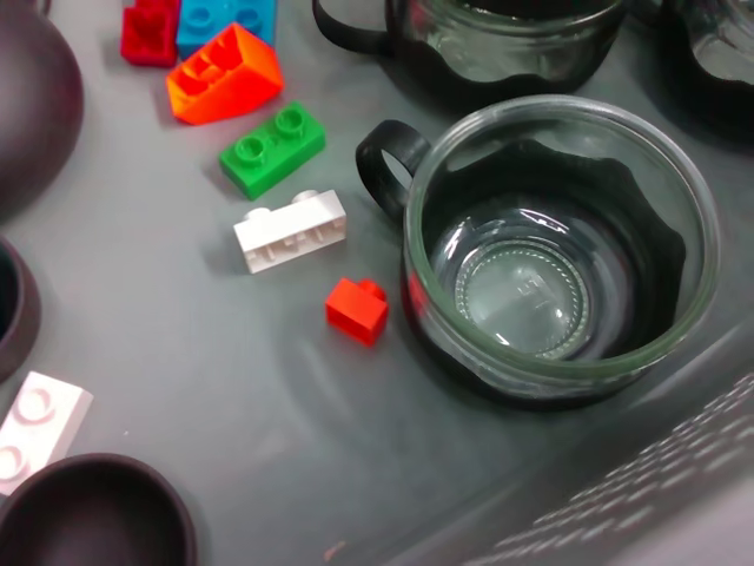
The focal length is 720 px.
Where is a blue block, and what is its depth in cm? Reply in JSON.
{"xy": [205, 18], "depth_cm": 24.1}
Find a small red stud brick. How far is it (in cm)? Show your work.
Pixel: (355, 307)
Edge pixels: (333, 291), (384, 323)
Size in pixels = √((384 − 333)² + (323 − 291)²) = 60 px
Actual size ≈ 1.7 cm
Depth = focal length × actual size ÷ size in pixels = 720 × 1.7 ÷ 60 = 20.4 cm
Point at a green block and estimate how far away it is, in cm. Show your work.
Pixel: (273, 150)
Edge pixels: (232, 180), (314, 120)
Size in pixels = √((314 − 232)² + (180 − 120)²) = 102 px
Actual size ≈ 3.2 cm
Depth = focal length × actual size ÷ size in pixels = 720 × 3.2 ÷ 102 = 22.6 cm
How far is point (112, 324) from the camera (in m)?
0.213
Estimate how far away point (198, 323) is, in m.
0.213
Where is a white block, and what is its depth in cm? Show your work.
Pixel: (273, 236)
Edge pixels: (241, 246), (342, 208)
Size in pixels = √((342 − 241)² + (246 − 208)²) = 108 px
Actual size ≈ 3.2 cm
Depth = focal length × actual size ÷ size in pixels = 720 × 3.2 ÷ 108 = 21.3 cm
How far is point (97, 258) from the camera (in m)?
0.221
